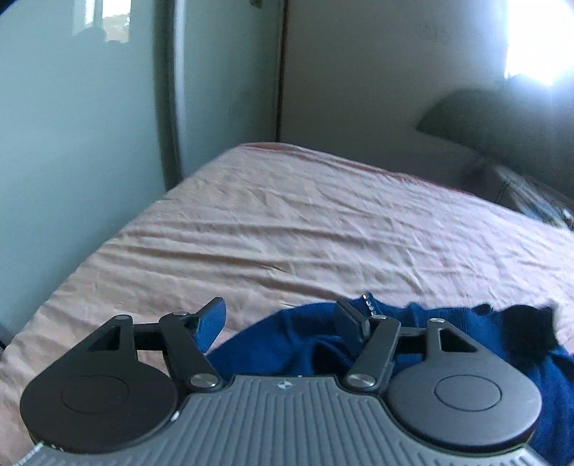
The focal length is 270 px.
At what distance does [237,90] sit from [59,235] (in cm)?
83.7

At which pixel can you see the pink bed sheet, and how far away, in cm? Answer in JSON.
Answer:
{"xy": [305, 229], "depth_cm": 34.0}

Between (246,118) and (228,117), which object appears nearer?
(228,117)

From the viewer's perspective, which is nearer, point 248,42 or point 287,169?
point 287,169

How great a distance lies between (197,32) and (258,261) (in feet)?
2.517

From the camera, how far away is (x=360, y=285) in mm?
271

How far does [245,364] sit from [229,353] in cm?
1.8

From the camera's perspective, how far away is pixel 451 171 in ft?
3.814

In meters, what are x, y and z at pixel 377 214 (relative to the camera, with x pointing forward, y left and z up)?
(0.390, -0.145, 0.039)

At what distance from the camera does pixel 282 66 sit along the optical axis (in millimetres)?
1196

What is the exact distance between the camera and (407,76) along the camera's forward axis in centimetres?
101.4

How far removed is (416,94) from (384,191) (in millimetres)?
977

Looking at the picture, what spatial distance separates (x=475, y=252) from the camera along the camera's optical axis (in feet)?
1.096

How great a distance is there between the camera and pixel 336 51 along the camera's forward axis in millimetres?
1071

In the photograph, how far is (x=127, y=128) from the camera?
1.851 feet

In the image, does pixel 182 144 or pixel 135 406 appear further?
pixel 182 144

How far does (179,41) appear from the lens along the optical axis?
53.7 centimetres

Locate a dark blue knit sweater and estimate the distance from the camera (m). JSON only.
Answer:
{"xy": [294, 344], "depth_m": 0.202}

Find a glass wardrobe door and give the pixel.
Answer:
(72, 143)

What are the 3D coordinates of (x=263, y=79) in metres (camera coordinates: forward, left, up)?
(1.105, 0.092, 0.768)
